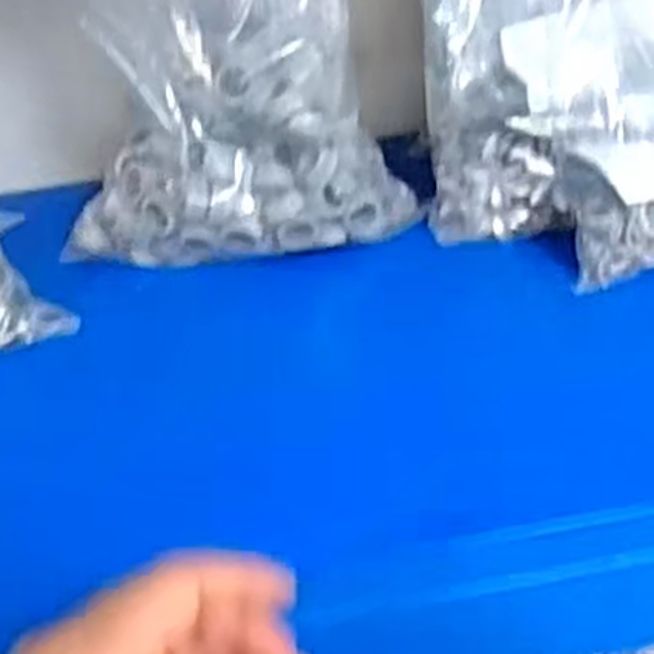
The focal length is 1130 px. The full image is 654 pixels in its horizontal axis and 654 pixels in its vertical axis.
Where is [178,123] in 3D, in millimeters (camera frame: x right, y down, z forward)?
(-75, -103, 571)

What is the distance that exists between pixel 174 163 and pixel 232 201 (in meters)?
0.043

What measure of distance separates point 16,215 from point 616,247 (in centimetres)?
35.7

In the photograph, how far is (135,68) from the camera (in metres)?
0.560

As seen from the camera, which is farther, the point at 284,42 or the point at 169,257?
the point at 169,257

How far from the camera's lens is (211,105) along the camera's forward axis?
1.896 feet

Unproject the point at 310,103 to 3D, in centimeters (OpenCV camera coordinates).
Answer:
(-0.8, -11.3, 57.0)

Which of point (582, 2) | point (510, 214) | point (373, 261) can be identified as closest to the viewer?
point (582, 2)

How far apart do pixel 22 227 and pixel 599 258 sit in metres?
0.344

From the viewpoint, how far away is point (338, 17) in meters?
0.563

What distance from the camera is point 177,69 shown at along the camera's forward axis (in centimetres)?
56.9

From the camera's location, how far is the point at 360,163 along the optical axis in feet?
1.940

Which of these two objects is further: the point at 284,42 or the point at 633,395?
the point at 633,395

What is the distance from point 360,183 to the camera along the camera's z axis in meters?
0.596

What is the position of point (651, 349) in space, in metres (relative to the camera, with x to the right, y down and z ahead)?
(0.196, 0.013, 0.681)

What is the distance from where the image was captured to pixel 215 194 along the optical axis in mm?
576

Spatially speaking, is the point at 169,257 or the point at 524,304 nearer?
the point at 169,257

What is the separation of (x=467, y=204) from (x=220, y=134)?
0.138m

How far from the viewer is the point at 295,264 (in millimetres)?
677

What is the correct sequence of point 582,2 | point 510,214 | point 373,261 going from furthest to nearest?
point 373,261, point 510,214, point 582,2

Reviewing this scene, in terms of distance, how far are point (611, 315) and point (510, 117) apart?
15.6 centimetres

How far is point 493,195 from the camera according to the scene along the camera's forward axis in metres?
0.599

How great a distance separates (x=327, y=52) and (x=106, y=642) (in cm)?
35.5
